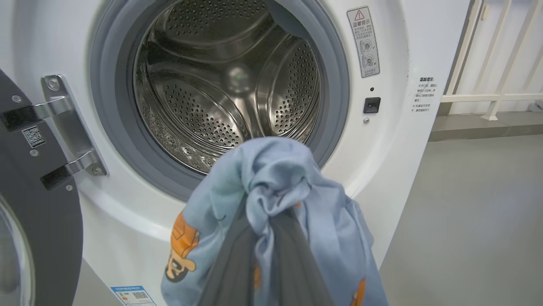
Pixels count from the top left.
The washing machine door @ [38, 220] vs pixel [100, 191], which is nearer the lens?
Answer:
the washing machine door @ [38, 220]
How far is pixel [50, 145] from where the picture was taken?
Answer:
236 millimetres
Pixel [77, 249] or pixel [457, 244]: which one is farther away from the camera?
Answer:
pixel [457, 244]
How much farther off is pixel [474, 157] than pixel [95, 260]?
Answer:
630 millimetres
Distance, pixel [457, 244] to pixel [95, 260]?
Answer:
892 millimetres
